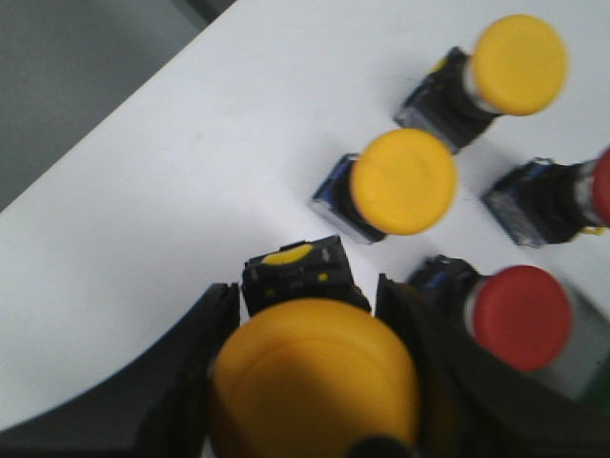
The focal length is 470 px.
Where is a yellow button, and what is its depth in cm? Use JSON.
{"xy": [519, 57], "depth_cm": 17.2}
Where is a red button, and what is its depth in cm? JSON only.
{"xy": [521, 315], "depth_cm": 16.5}
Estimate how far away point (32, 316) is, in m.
0.205
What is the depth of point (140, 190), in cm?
21.7
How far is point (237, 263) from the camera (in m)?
0.223
